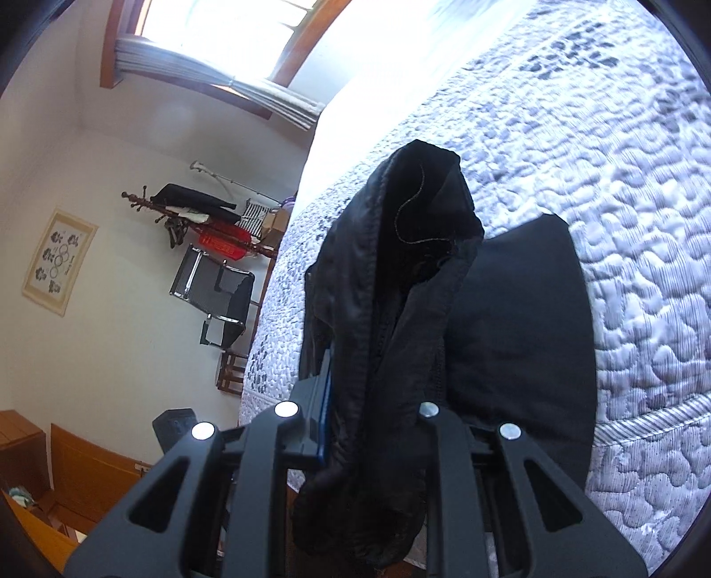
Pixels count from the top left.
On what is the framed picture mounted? On the wall
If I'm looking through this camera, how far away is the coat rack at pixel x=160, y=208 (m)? The coat rack at pixel x=160, y=208 appears at a camera distance of 1.90 m.
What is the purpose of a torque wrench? A torque wrench is used to tighten a fastener to a specified torque.
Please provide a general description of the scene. A gripper holds a piece of cloth above a quilted surface in a room with pale walls. A chair, a framed picture and a window with a curtain are visible in the background. The view is tilted, so the room appears at an angle.
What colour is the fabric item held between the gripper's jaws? The fabric item held between the jaws is black.
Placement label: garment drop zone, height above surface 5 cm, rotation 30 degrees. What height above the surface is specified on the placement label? The specified height above the surface is 5 cm.
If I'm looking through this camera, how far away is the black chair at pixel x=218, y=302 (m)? The black chair at pixel x=218, y=302 lies at roughly 2.11 m from the camera.
